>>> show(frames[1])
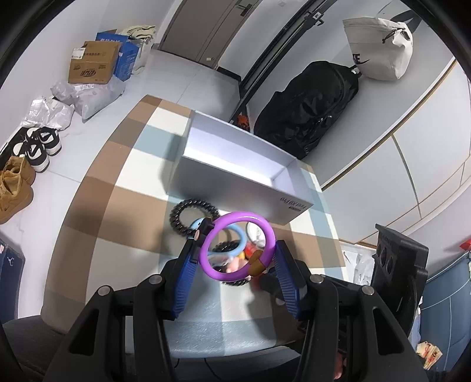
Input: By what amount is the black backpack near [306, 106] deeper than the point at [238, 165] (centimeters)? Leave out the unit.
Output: 18.6
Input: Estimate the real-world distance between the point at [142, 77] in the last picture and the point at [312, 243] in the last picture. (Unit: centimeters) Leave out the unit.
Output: 156.3
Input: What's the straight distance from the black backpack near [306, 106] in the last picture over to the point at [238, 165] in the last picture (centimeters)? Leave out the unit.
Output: 36.9
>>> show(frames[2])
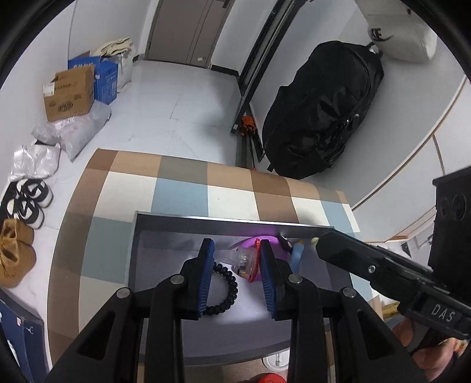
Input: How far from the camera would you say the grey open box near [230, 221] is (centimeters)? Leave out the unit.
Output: 13.0
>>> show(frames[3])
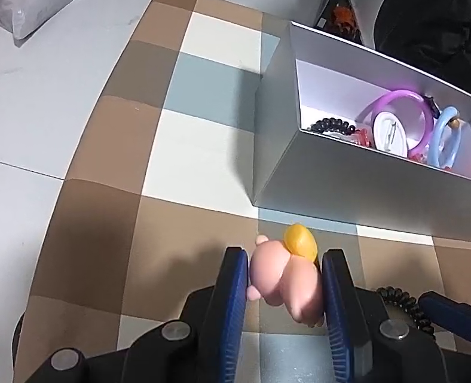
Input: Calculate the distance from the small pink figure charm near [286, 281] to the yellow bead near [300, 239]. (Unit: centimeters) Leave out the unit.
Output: 1.4
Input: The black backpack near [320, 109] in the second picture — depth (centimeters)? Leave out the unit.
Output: 34.6
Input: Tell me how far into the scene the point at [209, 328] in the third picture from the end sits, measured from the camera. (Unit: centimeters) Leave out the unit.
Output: 13.7
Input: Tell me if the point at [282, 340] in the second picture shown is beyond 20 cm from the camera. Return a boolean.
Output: False
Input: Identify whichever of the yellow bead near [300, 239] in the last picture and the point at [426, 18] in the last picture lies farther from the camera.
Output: point at [426, 18] in the last picture
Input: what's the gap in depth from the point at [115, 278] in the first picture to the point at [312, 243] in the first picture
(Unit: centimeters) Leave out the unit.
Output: 16.5
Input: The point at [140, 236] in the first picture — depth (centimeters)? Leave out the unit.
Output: 15.6
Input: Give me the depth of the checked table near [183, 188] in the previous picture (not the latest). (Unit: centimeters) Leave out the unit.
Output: 20.7
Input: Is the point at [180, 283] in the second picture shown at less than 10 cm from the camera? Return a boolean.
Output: True
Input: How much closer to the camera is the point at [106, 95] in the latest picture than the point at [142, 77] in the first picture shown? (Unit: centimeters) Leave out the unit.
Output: 83.8
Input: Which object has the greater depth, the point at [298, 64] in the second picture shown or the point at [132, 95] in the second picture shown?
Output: point at [132, 95] in the second picture shown
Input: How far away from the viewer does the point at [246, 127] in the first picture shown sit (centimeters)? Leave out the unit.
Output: 118.0
